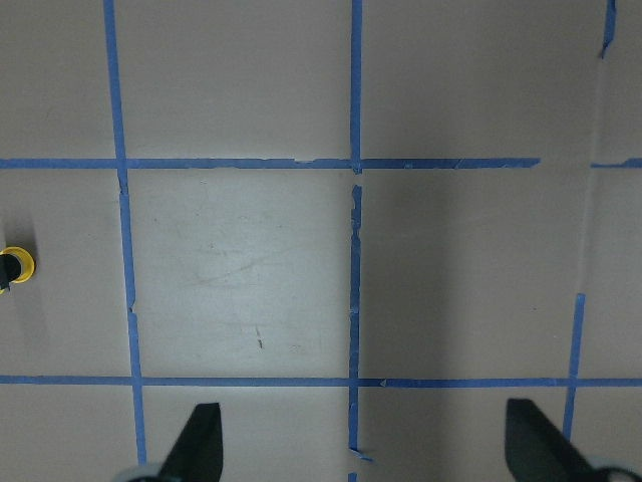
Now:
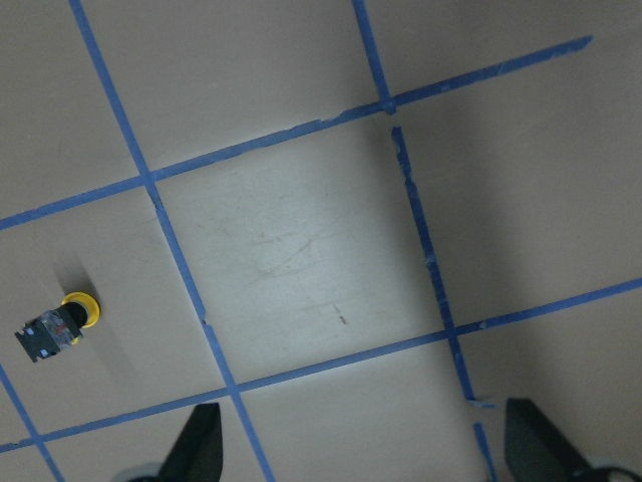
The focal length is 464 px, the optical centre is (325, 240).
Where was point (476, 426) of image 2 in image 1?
[352, 475]
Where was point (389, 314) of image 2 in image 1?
[304, 350]
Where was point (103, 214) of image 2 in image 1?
[69, 182]
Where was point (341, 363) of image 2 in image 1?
[247, 383]
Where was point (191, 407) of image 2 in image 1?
[91, 387]
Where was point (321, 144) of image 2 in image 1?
[288, 181]
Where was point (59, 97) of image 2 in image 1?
[65, 67]
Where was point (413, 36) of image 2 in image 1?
[392, 117]
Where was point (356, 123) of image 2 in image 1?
[324, 172]
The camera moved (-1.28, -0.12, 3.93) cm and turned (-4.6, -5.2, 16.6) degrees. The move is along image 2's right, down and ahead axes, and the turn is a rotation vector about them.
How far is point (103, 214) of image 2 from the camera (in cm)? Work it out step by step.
In image 1: (69, 182)
Lens distortion: small
Corrected for the turn = (69, 182) rotated by (4.6, 5.2, -16.6) degrees = (109, 215)
Parallax in x = 109 - 103 = 6 px, too small to triangulate
Depth ~ 45.1 cm
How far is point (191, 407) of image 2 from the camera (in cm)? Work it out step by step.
In image 1: (91, 387)
Lens distortion: small
Corrected for the turn = (91, 387) rotated by (4.6, 5.2, -16.6) degrees = (189, 394)
Parallax in y = 394 - 407 = -13 px
Pixels from centre = 394 - 240 = 154 px
Depth = (focal length * move down - pixels from centre * move ahead) / parallax = (464 * (-0.12) - 154 * 3.93) / (-13) = (-55.68 - 605.22) / (-13) = -660.9 / (-13) = 50.8 cm
